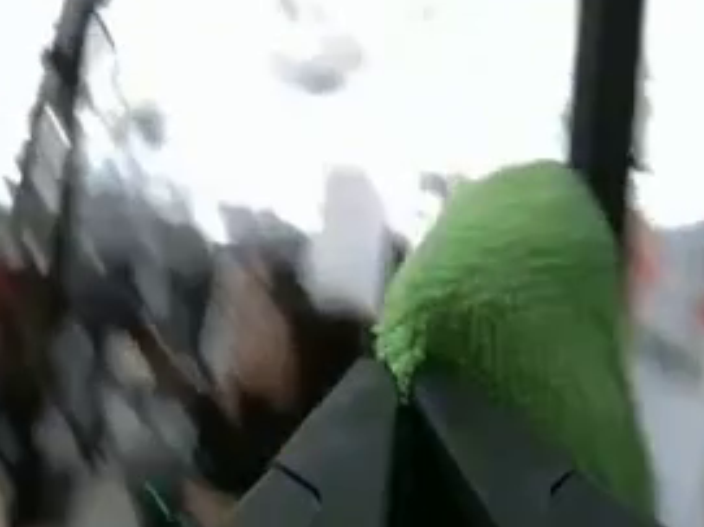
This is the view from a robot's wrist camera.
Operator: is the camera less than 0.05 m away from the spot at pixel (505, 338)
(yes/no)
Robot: no
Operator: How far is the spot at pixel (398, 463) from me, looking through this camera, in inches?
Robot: About 3.3 in.
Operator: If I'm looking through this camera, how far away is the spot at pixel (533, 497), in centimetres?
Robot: Roughly 7.0 cm from the viewpoint.
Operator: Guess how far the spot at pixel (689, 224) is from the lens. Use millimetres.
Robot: Roughly 2724 mm.
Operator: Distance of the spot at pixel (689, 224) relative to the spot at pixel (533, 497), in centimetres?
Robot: 286.3 cm or so.
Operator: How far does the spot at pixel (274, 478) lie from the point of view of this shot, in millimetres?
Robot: Close to 73 mm.
